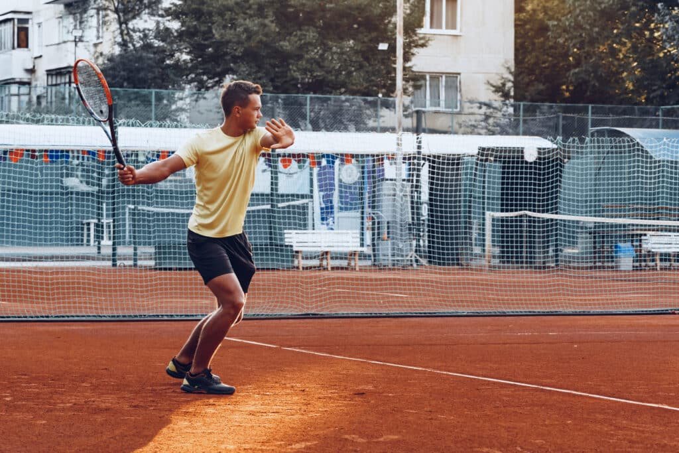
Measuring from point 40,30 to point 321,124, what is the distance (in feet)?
77.3

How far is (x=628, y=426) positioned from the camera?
5785 mm

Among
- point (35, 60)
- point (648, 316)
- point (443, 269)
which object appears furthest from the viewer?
point (35, 60)

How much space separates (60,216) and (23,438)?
1697 cm

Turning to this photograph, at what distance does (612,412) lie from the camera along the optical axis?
6.21 m

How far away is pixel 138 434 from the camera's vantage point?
5426 mm

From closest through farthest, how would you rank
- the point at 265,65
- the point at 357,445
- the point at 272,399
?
the point at 357,445
the point at 272,399
the point at 265,65

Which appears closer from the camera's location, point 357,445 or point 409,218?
point 357,445

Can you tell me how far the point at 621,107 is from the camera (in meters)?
25.2

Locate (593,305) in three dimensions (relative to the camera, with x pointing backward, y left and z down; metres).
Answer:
(-14.99, -3.47, 1.08)

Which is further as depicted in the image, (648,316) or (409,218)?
(409,218)

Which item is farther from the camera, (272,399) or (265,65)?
(265,65)

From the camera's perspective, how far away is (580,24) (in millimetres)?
34188

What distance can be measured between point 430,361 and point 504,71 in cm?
3127

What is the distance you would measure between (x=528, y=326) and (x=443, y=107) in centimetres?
1929

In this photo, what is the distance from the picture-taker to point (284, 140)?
6266mm

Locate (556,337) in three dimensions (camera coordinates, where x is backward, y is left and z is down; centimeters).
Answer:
(-1042, -206, 106)

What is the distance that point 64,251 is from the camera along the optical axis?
67.5ft

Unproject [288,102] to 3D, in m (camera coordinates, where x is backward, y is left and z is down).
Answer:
(-23.53, 1.10, -2.66)

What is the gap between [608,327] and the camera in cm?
1164

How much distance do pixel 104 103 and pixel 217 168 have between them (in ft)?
3.56

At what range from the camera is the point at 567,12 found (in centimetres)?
3562

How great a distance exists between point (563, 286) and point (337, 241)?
4.25 meters
